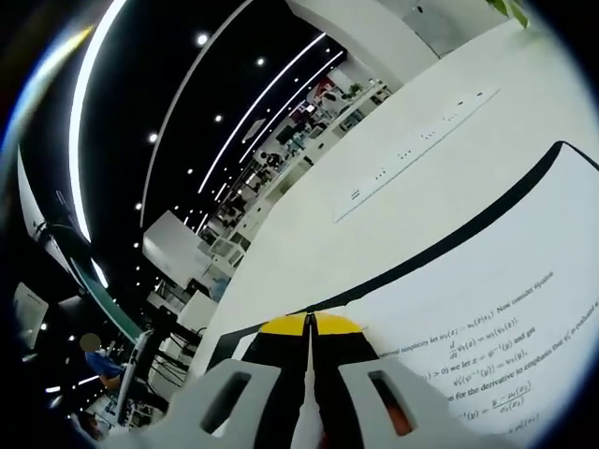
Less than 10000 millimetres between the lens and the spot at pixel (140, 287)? Yes
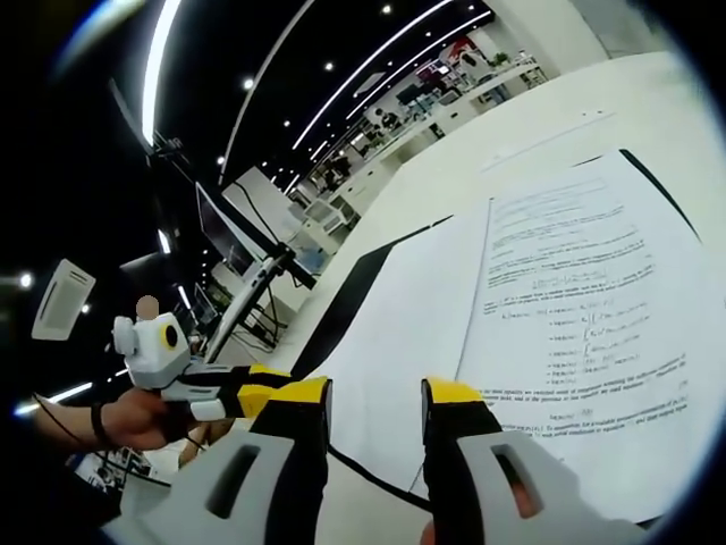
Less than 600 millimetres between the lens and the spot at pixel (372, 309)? Yes
